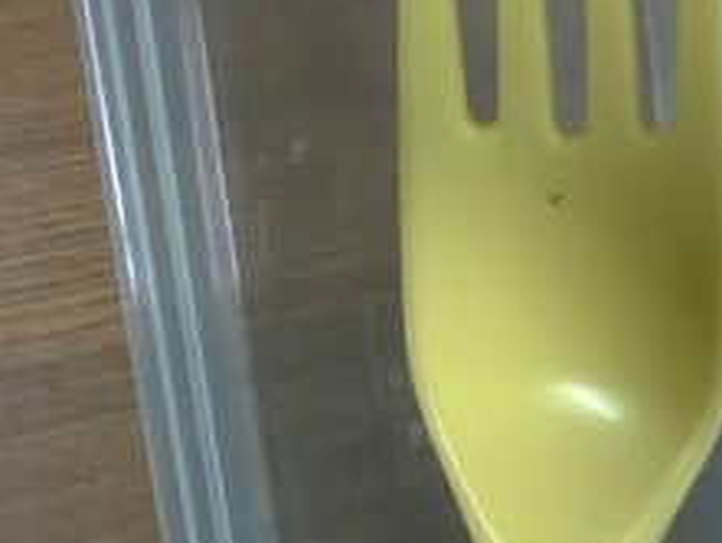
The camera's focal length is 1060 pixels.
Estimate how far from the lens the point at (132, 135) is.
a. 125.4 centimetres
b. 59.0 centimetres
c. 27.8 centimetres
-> c
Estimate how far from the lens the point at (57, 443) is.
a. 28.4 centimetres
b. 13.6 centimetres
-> a
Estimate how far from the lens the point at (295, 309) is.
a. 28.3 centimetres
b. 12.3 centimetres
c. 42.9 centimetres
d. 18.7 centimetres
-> a
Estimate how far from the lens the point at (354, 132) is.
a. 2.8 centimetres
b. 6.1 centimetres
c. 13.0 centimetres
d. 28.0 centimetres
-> d
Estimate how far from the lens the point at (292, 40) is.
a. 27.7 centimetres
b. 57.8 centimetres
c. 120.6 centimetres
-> a
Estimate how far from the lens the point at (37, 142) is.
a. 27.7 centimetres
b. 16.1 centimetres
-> a
